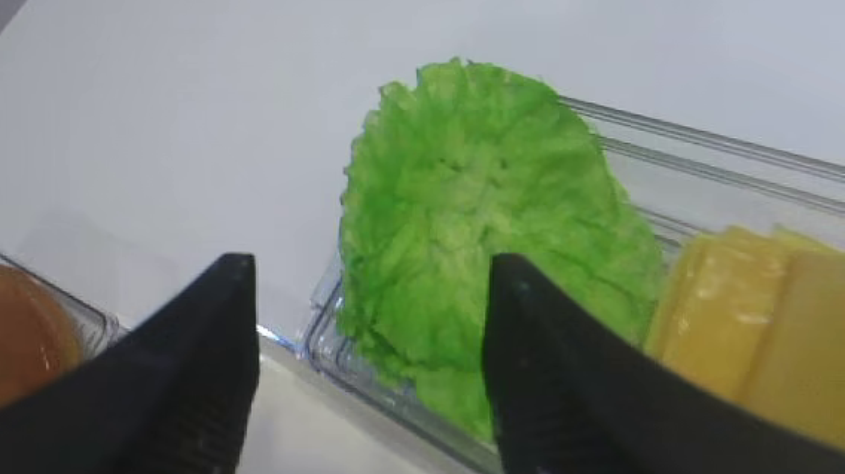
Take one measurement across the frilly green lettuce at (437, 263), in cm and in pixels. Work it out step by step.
True size: about 12.0 cm
Edges: (338, 330), (603, 153)
Size in pixels = sqrt((603 - 338)^2 + (330 - 153)^2) = 319 px
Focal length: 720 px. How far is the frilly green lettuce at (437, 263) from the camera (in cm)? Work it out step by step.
Distance from the camera = focal length * true size / size in pixels = 720 * 12.0 / 319 = 27.1 cm
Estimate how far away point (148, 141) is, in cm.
47.7
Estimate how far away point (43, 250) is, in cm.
46.6
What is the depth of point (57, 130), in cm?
52.3
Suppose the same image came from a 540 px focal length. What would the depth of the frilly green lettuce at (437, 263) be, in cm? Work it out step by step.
Distance from the camera = focal length * true size / size in pixels = 540 * 12.0 / 319 = 20.3 cm
